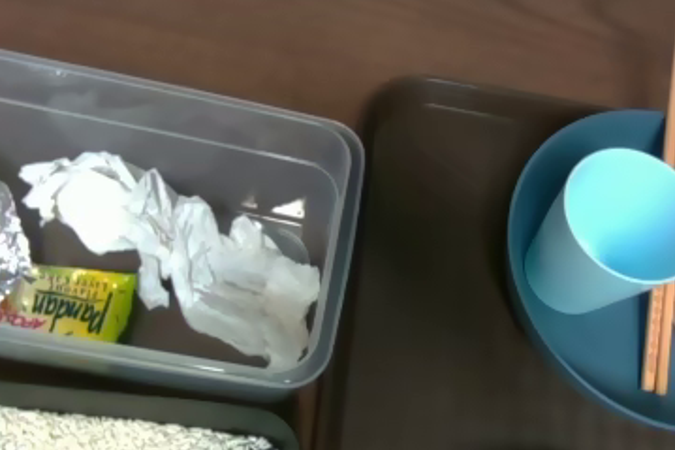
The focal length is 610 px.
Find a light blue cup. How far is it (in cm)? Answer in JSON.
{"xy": [615, 247], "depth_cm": 36.5}
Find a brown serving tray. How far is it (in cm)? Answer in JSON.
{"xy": [457, 430], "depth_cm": 35.1}
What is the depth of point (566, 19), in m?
0.470
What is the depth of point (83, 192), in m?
0.332
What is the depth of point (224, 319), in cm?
33.4
